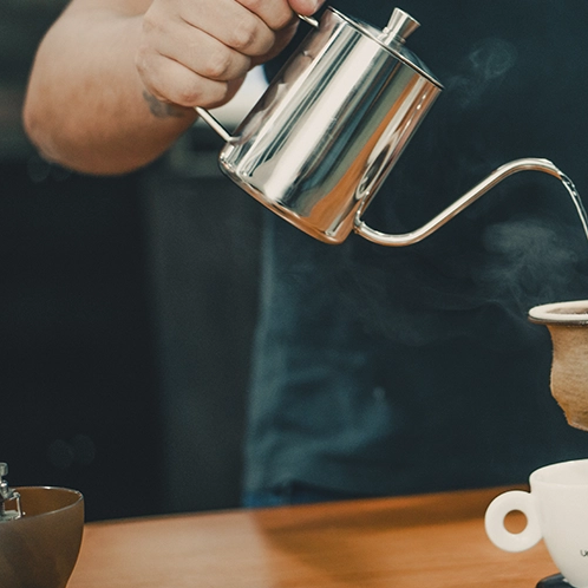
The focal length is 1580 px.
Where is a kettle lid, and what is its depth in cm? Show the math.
Location: (394, 38)
Edge pixels: (327, 7), (441, 84)
Size in the image = sqrt((441 - 327)**2 + (84 - 7)**2) = 138 px
Actual size ~ 8.0 cm
Distance = focal length * actual size / size in the image = 1580 * 8.0 / 138 = 91.6 cm
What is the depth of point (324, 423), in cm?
123.6
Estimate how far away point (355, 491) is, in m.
1.22
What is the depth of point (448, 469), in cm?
124.7
